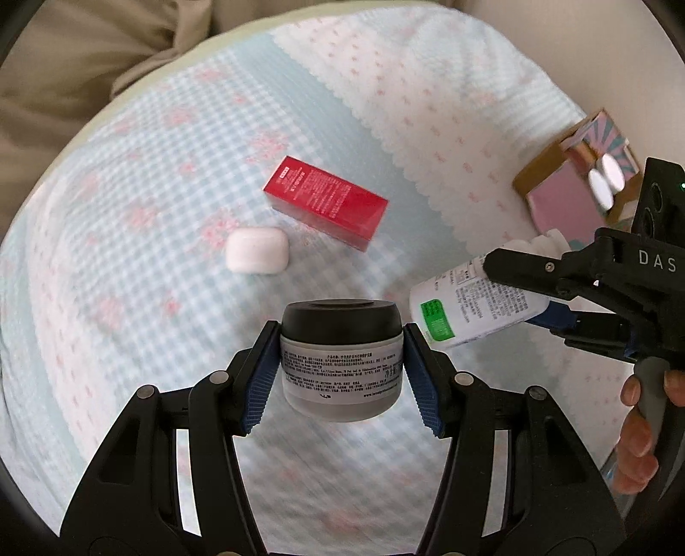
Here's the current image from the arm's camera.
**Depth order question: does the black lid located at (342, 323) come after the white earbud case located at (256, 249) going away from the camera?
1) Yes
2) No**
2) No

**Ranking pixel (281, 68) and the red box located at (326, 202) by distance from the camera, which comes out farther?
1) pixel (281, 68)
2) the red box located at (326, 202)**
1) pixel (281, 68)

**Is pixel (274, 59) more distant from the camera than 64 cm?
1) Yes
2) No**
2) No

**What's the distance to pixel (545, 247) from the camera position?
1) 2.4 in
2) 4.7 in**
2) 4.7 in

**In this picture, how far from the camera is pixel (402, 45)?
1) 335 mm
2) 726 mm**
1) 335 mm

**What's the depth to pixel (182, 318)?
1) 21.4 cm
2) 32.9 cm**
1) 21.4 cm

